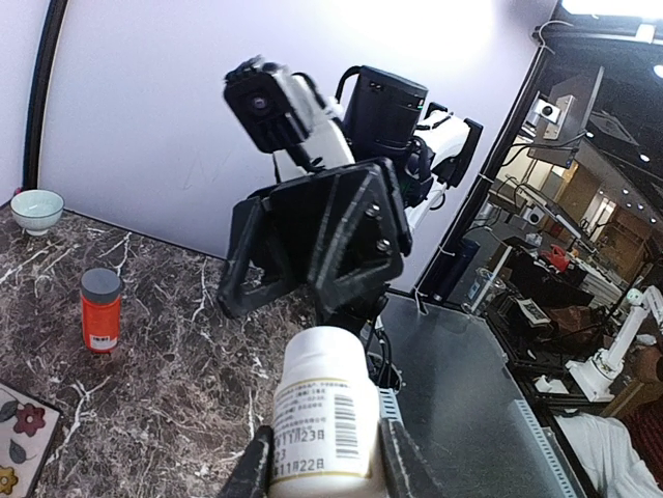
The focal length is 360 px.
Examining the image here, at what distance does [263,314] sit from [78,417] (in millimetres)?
370

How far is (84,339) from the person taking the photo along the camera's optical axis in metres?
0.40

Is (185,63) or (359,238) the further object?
(185,63)

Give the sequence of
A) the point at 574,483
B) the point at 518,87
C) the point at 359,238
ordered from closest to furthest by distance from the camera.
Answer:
the point at 359,238 → the point at 574,483 → the point at 518,87

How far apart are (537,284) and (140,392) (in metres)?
3.57

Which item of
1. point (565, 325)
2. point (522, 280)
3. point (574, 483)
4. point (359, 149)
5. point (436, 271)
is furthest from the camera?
point (522, 280)

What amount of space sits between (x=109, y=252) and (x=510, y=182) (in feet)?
2.90

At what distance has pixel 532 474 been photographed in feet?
1.59

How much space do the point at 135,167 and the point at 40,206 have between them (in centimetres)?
22.4

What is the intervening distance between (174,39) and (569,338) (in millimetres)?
3610

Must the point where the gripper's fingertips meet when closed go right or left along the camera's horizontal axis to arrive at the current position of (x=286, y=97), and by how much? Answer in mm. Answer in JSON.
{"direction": "left", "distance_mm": 21}

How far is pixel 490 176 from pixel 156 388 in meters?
0.78

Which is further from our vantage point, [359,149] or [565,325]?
[565,325]

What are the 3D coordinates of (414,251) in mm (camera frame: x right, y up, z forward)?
(225, -2, 853)

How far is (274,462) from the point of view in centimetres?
7.7

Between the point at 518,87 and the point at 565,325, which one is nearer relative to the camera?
the point at 518,87

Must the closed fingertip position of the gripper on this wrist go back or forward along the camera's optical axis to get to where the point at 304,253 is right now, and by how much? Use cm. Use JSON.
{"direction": "forward", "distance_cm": 13.8}

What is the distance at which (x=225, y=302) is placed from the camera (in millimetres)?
167

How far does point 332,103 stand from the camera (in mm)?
203

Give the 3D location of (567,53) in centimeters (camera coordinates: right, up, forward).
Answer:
(51.5, 41.6, 54.6)

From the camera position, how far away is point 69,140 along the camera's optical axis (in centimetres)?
63.0

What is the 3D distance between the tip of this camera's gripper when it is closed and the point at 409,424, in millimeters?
500

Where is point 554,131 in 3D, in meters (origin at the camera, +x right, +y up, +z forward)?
(0.530, 0.273, 0.662)

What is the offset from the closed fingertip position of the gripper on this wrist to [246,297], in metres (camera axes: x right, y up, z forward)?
(-0.043, 0.030, 0.091)

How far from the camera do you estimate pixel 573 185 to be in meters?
4.46

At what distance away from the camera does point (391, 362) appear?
634 mm

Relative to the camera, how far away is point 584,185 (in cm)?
429.3
